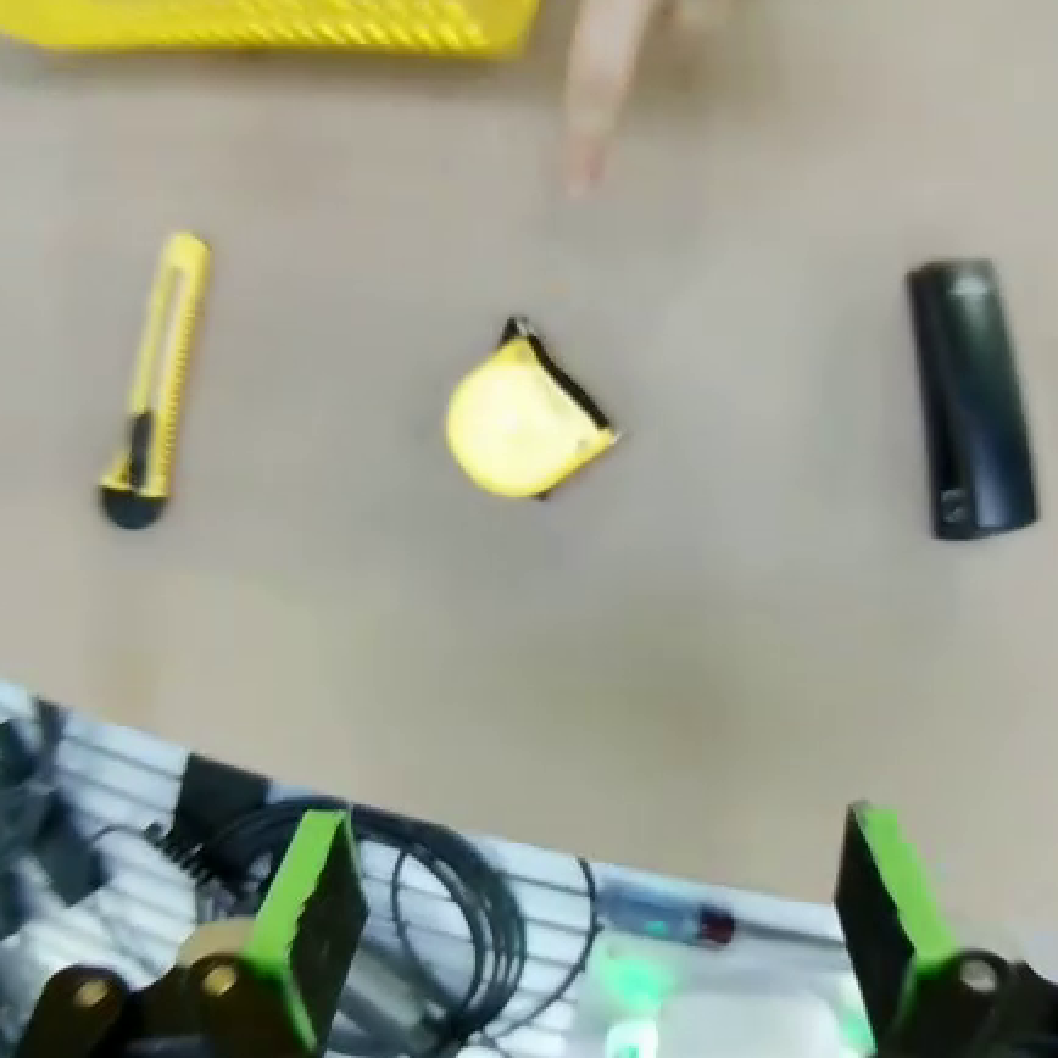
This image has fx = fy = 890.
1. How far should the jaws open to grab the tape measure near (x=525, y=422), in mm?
58 millimetres
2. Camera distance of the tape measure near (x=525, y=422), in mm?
357 millimetres
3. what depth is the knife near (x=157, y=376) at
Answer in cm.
38.4 centimetres
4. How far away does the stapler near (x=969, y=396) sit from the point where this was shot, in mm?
317 millimetres
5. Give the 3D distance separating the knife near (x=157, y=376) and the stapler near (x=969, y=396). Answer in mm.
360 millimetres
